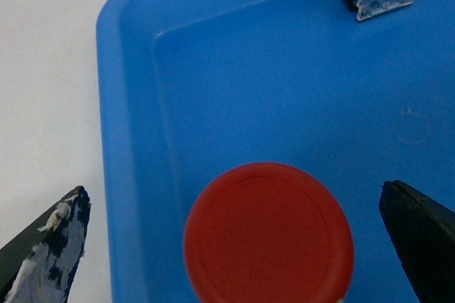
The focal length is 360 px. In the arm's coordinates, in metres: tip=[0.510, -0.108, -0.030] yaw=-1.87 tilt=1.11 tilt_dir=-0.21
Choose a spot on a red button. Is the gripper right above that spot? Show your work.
Red button: at (269, 243)
Going straight down, the gripper lands at: (236, 198)
Offset right in the picture ~ 0.008 m
Offset up in the picture ~ -0.015 m
Picture right, in the arm's axes = (cos(yaw), sin(yaw)) = (cos(-1.87), sin(-1.87)) = (-0.295, -0.956)
Picture up, in the arm's axes = (-sin(yaw), cos(yaw)) = (0.956, -0.295)
Move = offset right * picture right + offset up * picture up = 0.008 * (-0.295, -0.956) + (-0.015) * (0.956, -0.295) = (-0.017, -0.003) m
New position = tip + move = (0.510, -0.108) + (-0.017, -0.003) = (0.493, -0.111) m
Length of the move = sqrt((-0.017)**2 + (-0.003)**2) = 0.017 m
Lined up (within 0.02 m)? 0.017 < 0.02, so yes
